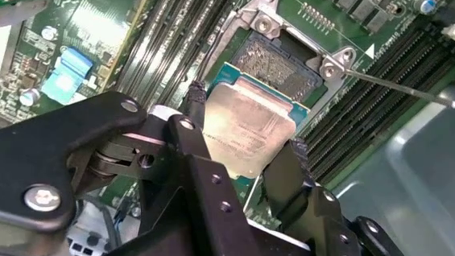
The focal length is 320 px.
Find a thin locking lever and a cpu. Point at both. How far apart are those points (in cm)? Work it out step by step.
Thin locking lever: pixel (411, 92), depth: about 13.7 cm
Cpu: pixel (250, 125), depth: about 14.4 cm
Difference across the image: about 7.1 cm
Depth difference = 14.4 - 13.7 = 0.7 cm
Distance = sqrt(difference across the image^2 + depth difference^2) = sqrt(7.1^2 + 0.7^2) = 7.1 cm
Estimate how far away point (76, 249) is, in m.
0.279
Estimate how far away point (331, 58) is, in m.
0.178
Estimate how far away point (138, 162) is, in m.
0.104
